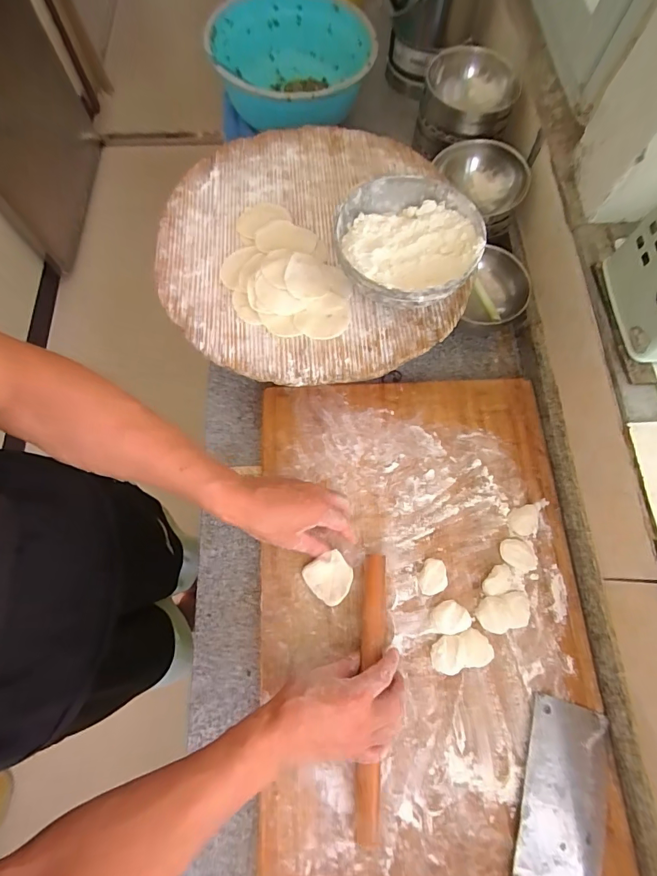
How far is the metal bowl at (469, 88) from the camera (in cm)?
62.6
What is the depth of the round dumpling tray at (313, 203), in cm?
55.1
